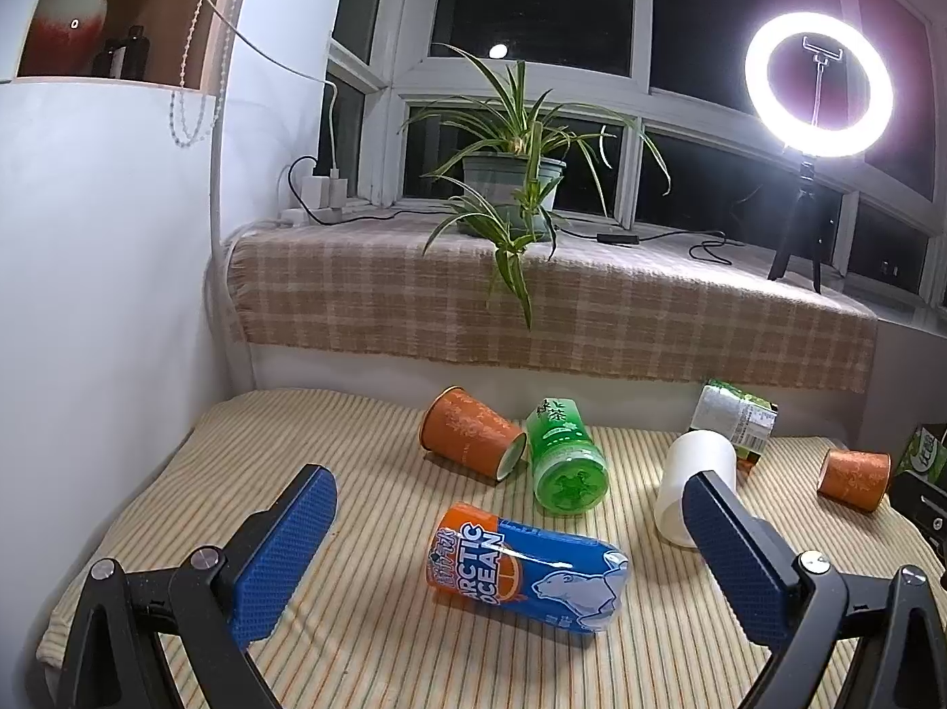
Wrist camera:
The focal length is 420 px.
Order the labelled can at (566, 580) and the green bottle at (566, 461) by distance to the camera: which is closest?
the labelled can
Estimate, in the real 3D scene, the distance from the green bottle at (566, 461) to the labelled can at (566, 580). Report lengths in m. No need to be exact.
approx. 0.12 m
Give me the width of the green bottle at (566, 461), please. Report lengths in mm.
approx. 59 mm
